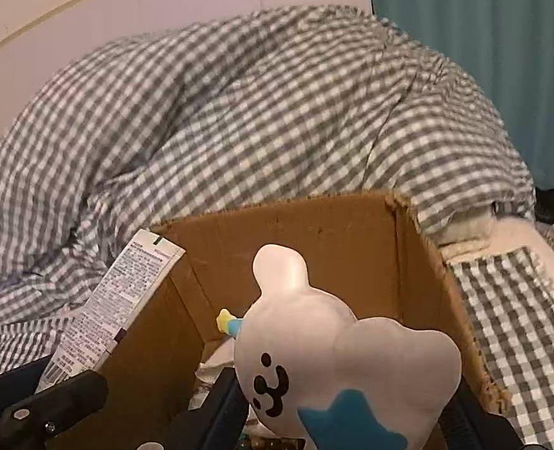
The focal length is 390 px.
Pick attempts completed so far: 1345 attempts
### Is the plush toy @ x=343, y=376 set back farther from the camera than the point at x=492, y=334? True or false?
false

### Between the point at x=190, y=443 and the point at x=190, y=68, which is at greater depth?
the point at x=190, y=68

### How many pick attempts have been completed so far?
1345 attempts

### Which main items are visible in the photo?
A cardboard box, a white toy with a cartoon face, checked bedding, a teal curtain and dark gripper parts are visible.

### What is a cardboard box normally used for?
It is normally used for storing or transporting items.

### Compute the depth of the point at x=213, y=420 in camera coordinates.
84 millimetres

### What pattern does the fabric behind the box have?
The fabric has a grey and white checked pattern.

